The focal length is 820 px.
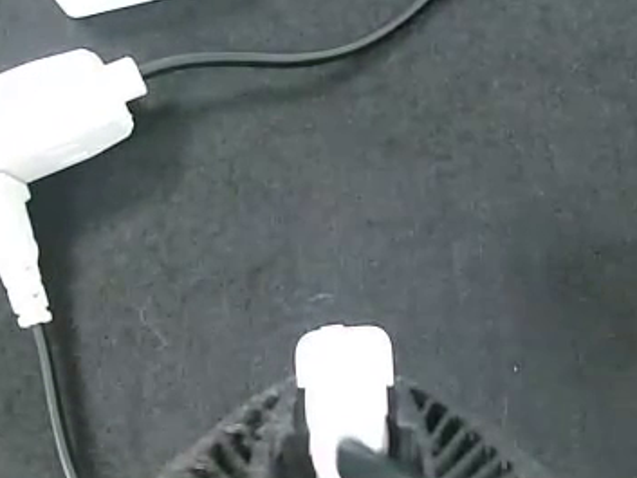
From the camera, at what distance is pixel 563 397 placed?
21.8 centimetres

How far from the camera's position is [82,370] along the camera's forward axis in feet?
0.726

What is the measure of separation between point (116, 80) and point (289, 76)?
0.049 metres

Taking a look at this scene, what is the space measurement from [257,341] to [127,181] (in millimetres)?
57

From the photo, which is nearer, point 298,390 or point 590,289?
point 298,390

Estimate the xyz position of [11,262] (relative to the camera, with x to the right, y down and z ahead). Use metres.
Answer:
(-0.076, 0.006, 0.214)

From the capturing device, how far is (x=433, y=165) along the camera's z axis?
23.3 cm

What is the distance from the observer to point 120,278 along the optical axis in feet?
0.742

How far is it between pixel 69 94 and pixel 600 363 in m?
0.155

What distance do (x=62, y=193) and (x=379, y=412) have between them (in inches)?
5.44

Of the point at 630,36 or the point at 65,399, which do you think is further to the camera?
the point at 630,36

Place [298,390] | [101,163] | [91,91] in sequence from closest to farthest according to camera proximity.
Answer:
[298,390] < [91,91] < [101,163]

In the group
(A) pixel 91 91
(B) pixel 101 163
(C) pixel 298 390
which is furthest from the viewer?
(B) pixel 101 163

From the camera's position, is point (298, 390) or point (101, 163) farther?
point (101, 163)

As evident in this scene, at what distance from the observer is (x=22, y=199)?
21.9 cm

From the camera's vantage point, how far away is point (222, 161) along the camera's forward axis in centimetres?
23.3

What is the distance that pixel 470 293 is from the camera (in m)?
0.225

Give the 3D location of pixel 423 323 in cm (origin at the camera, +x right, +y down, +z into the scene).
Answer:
(2.9, 2.3, 22.3)

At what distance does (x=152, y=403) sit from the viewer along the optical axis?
0.718 feet

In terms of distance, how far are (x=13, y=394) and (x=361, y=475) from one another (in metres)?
0.139

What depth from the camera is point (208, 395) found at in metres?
0.219

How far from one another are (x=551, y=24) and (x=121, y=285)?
14.4 cm

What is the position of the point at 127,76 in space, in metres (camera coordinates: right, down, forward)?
(-0.047, -0.040, 0.215)
